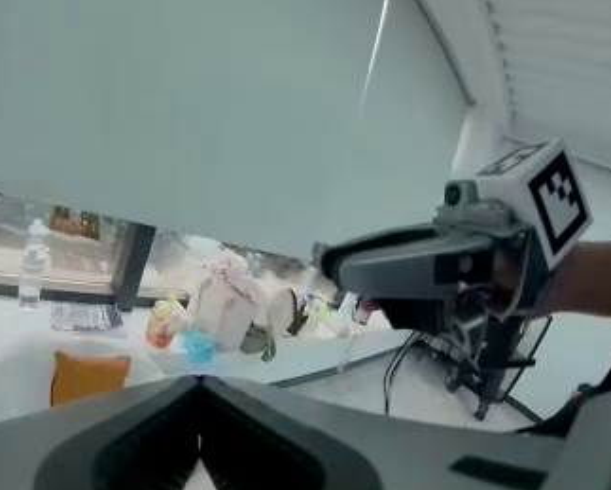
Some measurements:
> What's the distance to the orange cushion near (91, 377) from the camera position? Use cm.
48.8cm
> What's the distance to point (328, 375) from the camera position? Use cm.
199.8cm
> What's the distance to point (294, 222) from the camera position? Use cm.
139.6cm
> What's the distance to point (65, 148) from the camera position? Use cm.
61.4cm
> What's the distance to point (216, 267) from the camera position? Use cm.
119.2cm
